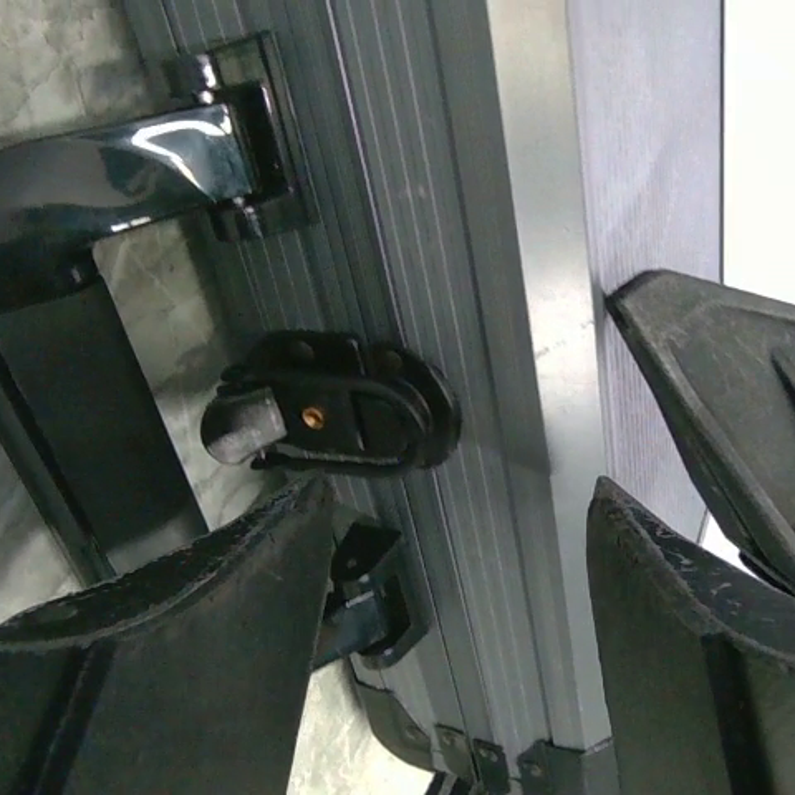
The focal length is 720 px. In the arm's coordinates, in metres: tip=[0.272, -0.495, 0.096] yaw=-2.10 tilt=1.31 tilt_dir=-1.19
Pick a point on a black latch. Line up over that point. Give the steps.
Black latch: at (332, 404)
Spot straight below the gripper: (186, 465)
Error right in the picture ≈ 0.001 m
Error up in the picture ≈ 0.017 m
Picture right, in the arm's axes = (cos(yaw), sin(yaw)) = (cos(-2.10), sin(-2.10)) = (-0.505, -0.863)
Picture up, in the arm's axes = (-sin(yaw), cos(yaw)) = (0.863, -0.505)
Move = error right × picture right + error up × picture up = 0.001 × (-0.505, -0.863) + 0.017 × (0.863, -0.505) = (0.014, -0.009) m
Goal = tip + move = (0.272, -0.495) + (0.014, -0.009) = (0.286, -0.504) m
Length of the move = √(0.014² + (-0.009)²) = 0.017 m
Lined up before the move (within 0.02 m)? 0.017 < 0.02, so yes
